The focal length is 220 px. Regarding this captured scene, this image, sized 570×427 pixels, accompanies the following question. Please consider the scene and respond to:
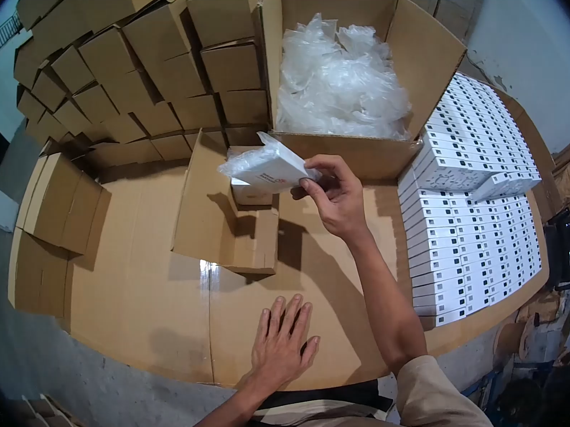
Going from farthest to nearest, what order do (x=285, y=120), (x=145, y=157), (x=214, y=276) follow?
1. (x=145, y=157)
2. (x=214, y=276)
3. (x=285, y=120)

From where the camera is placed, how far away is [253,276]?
0.407m

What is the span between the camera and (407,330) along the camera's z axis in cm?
27.1

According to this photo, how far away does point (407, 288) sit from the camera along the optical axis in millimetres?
396

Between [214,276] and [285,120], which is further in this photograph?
[214,276]

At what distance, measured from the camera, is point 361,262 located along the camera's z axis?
311mm

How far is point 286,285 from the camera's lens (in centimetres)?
40.9

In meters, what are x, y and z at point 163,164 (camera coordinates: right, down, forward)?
(-0.313, -0.121, 0.494)

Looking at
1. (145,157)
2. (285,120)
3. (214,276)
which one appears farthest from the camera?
(145,157)

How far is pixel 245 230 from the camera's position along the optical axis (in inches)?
17.32

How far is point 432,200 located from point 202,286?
49.7cm

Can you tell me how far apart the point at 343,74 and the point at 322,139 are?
0.159 metres

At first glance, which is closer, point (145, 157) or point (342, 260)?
point (342, 260)

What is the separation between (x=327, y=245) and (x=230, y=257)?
19.0 cm

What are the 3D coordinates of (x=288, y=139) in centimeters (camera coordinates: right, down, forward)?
(0.6, -12.5, 36.1)

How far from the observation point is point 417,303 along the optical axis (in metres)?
0.361

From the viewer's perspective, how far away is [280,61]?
36.8 centimetres

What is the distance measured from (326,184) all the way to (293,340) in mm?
272

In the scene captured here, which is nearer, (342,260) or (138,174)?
(342,260)

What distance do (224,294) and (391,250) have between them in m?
0.355

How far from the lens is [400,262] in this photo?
1.381ft

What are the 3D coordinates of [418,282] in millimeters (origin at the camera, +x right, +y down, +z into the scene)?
(270, 143, 371)

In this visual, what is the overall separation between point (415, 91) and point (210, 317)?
24.86 inches
